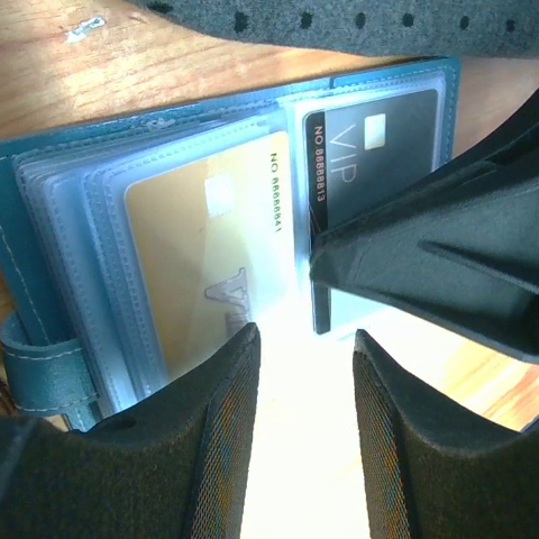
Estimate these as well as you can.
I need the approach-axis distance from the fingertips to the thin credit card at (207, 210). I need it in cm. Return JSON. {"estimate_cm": 1.7}
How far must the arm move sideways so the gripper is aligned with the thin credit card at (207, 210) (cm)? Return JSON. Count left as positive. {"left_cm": 2.6}
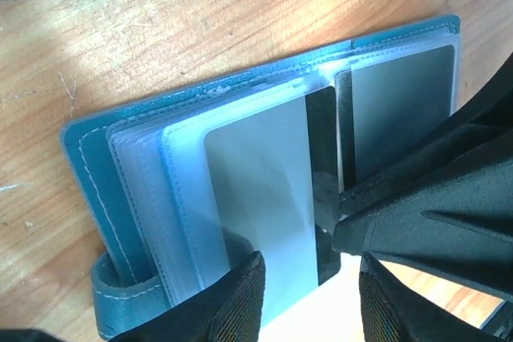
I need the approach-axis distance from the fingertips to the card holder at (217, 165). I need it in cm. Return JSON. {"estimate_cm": 0.6}
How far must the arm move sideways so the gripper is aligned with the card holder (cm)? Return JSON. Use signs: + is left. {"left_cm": 2.6}
